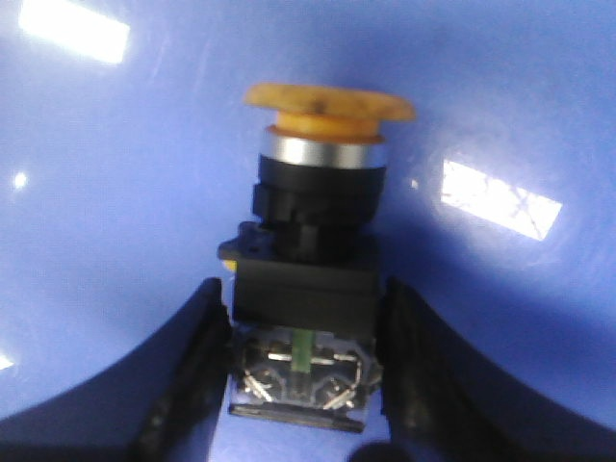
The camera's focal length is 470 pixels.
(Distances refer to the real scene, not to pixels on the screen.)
The distance from the spot at 514,416 to the spot at 78,375 is 14 centimetres.
From the lens, the spot at 490,381 is about 8 centimetres away.
In camera coordinates, the spot at 78,375 has a depth of 16 centimetres.
The spot at 73,293 lies at roughly 15 centimetres from the camera.
The camera is separated from the spot at 405,177 by 13 centimetres.
The spot at 410,218 appears at a camera distance of 13 centimetres.
